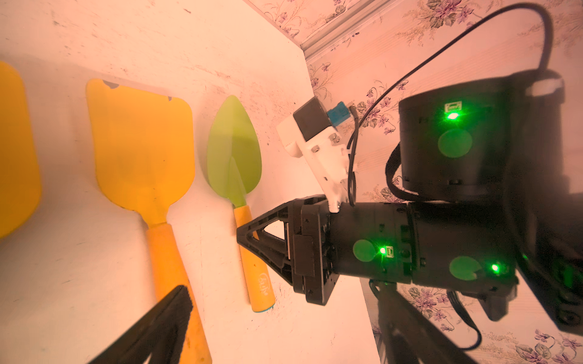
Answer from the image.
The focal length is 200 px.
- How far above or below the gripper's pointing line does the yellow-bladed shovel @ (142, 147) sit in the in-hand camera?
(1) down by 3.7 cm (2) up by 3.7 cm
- (2)
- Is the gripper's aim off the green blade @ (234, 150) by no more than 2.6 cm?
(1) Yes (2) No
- (2)
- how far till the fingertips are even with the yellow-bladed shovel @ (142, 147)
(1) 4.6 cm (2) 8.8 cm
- (2)
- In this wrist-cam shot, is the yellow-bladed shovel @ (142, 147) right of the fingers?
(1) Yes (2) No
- (2)
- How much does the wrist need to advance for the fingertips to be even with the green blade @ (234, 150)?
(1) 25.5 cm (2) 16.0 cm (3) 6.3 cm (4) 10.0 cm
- (2)
